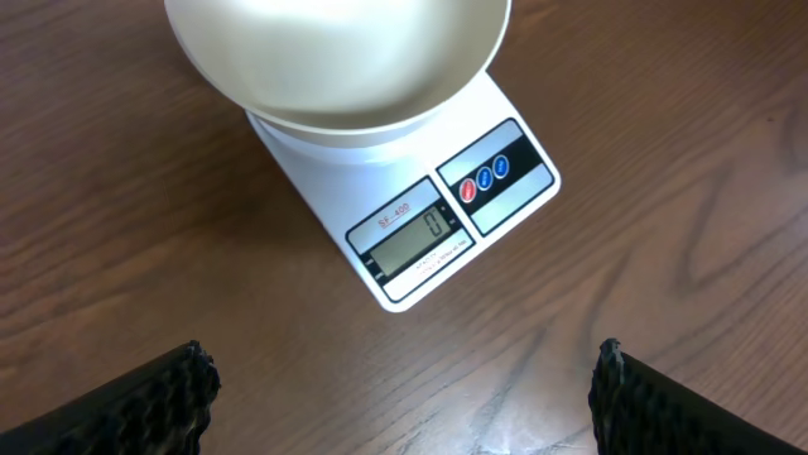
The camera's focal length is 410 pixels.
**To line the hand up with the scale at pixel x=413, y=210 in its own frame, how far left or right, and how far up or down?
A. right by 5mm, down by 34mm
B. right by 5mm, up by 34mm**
A

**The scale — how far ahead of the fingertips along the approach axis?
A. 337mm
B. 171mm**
B

